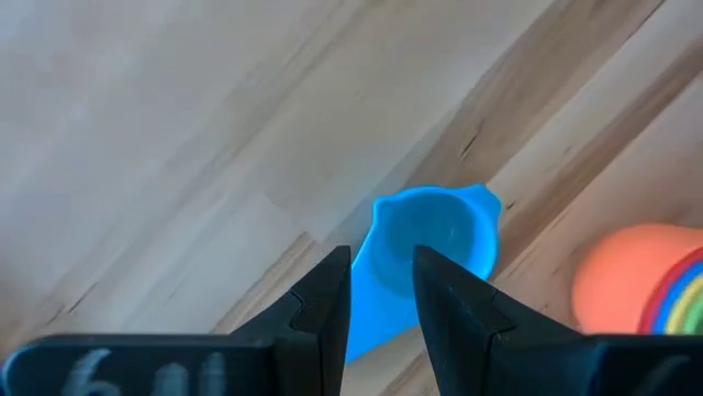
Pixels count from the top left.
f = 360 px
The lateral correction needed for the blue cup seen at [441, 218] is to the right.
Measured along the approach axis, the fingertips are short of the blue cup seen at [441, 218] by 6.9 cm.
